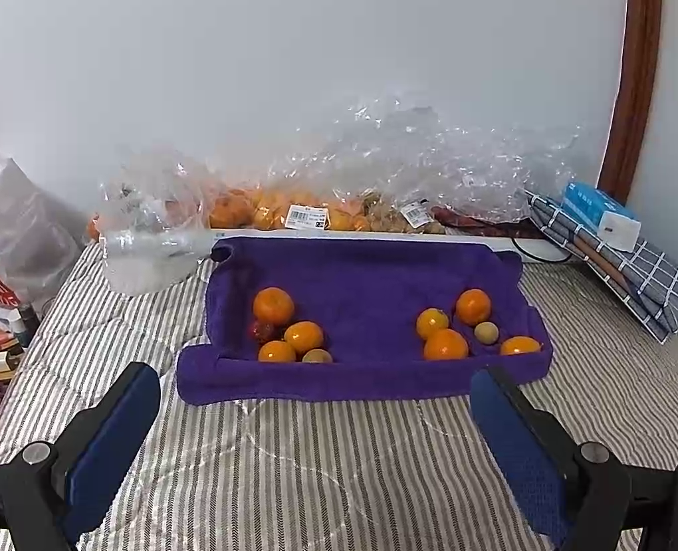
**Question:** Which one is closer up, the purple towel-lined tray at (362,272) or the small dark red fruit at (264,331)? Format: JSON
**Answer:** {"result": "small dark red fruit"}

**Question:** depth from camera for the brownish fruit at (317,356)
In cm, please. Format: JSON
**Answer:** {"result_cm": 36}

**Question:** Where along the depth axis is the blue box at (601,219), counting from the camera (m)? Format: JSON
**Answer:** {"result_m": 0.53}

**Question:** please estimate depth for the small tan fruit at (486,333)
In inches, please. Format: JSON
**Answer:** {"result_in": 16}

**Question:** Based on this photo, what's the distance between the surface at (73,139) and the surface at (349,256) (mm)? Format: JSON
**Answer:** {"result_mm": 485}

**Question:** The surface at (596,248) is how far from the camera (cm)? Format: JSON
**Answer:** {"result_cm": 49}

